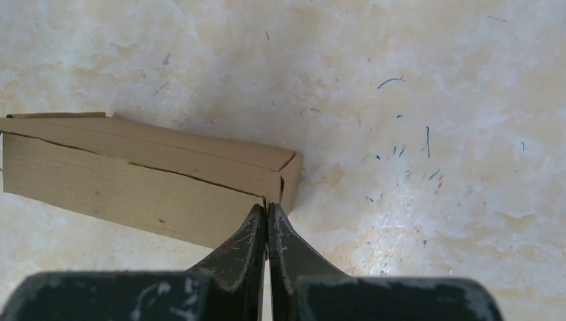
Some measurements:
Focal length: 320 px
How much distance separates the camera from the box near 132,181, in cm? 18.4 cm
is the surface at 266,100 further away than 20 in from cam No
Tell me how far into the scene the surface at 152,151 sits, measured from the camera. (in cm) 20.6 cm
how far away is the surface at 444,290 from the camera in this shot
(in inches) 1.3 in
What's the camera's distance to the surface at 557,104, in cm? 23.3 cm
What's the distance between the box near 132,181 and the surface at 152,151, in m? 0.028 m
